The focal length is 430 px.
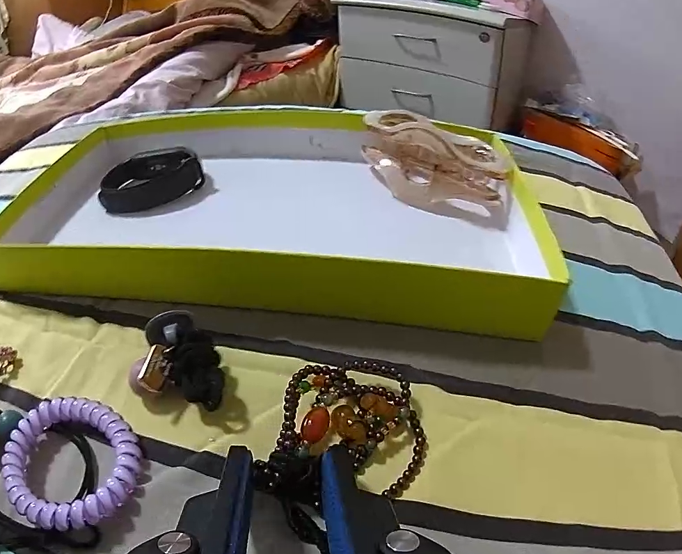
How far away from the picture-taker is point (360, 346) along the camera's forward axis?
162mm

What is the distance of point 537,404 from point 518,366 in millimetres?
18

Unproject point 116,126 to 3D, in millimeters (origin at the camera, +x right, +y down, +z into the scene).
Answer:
(-159, -119, 273)

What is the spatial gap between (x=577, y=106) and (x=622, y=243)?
1.024m

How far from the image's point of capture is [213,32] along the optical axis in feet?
2.648

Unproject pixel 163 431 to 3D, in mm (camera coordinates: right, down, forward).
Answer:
(-60, 52, 130)

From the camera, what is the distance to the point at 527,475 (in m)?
0.123

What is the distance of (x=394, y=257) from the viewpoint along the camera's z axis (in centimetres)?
20.3

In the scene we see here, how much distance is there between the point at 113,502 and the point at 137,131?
25.9 cm

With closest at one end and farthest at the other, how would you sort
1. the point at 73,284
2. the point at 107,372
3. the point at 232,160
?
the point at 107,372 < the point at 73,284 < the point at 232,160

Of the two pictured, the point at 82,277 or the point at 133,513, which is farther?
the point at 82,277

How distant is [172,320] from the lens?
14.5cm

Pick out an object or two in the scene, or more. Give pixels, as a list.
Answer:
- whole beaded bracelet (351, 419)

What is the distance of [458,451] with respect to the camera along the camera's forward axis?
130mm

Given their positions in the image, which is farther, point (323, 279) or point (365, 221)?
point (365, 221)

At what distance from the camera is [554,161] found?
32.1cm

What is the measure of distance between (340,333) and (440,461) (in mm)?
64

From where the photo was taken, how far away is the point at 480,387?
0.492 ft
